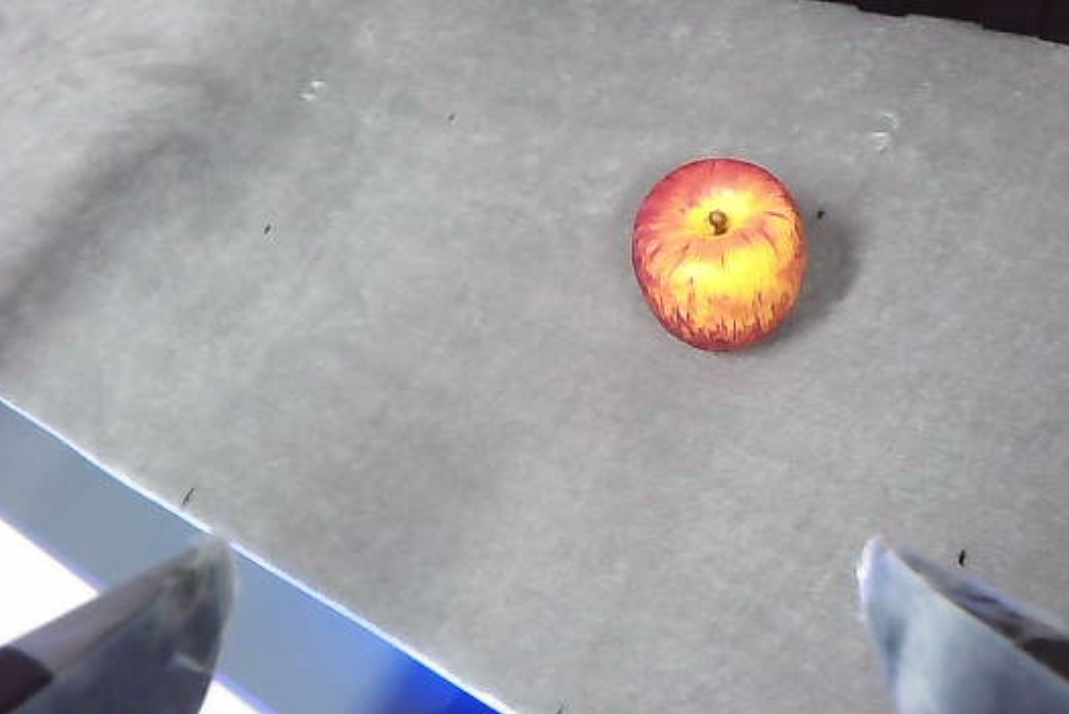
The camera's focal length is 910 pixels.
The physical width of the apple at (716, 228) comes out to 6.7 cm.
